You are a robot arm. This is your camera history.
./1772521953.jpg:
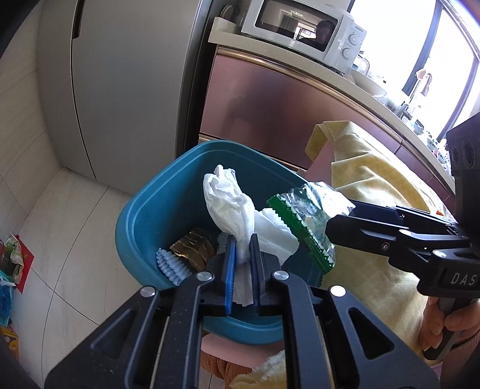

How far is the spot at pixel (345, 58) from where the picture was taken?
488 mm

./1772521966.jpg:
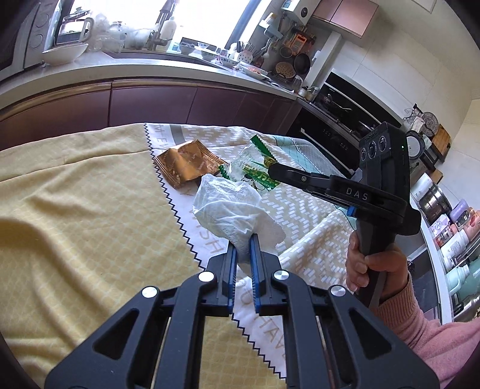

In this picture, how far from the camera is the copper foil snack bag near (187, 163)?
261 mm

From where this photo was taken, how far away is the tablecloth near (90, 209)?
160 mm

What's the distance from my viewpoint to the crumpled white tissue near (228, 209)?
118 mm

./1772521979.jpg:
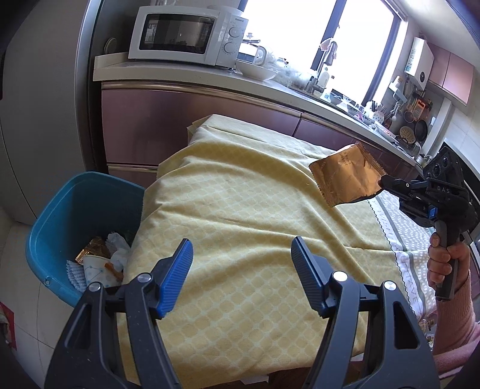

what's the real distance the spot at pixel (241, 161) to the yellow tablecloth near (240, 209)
96 mm

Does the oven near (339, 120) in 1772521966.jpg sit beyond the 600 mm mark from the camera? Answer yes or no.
yes

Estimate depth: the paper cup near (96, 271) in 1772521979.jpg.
223 mm

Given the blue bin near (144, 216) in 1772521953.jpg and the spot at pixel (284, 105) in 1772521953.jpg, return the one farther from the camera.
the spot at pixel (284, 105) in 1772521953.jpg

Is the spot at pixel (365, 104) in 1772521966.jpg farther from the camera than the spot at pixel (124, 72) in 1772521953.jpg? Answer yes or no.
yes

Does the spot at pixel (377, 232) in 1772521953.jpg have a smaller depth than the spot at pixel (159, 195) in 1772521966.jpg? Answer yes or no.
yes

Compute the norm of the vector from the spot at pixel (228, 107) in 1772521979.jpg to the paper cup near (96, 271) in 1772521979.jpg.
574 mm

